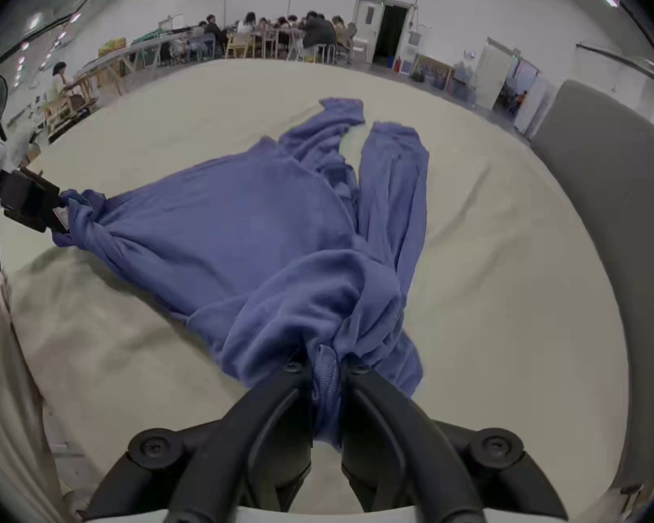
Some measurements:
pixel (x=364, y=83) observed depth - 69.3 cm
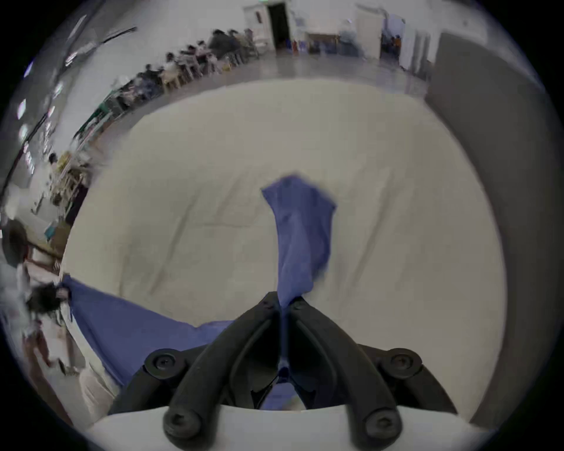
pixel (x=410, y=316) observed depth - 21.0 cm
